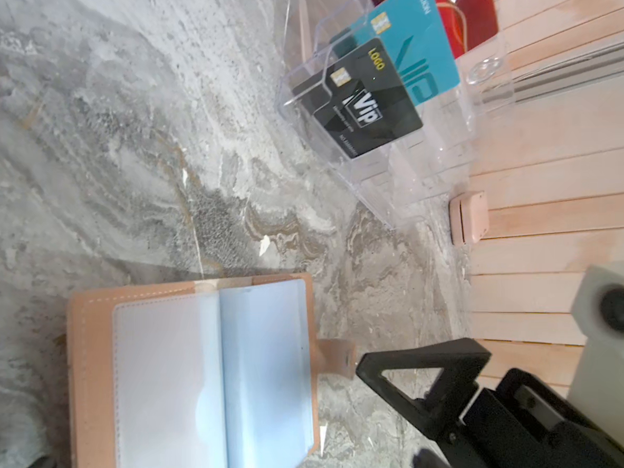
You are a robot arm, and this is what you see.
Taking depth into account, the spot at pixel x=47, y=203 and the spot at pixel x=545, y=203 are 81.2 centimetres apart.
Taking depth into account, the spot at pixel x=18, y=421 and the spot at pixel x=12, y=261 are 4.5 centimetres apart.
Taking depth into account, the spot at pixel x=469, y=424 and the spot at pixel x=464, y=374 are 3.3 centimetres apart.
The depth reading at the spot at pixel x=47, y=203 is 10.0 centimetres.
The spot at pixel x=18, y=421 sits 8.5 centimetres from the camera.
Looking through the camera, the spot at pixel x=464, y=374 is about 22.9 centimetres away.
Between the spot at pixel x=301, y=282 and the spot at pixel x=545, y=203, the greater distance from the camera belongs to the spot at pixel x=545, y=203.
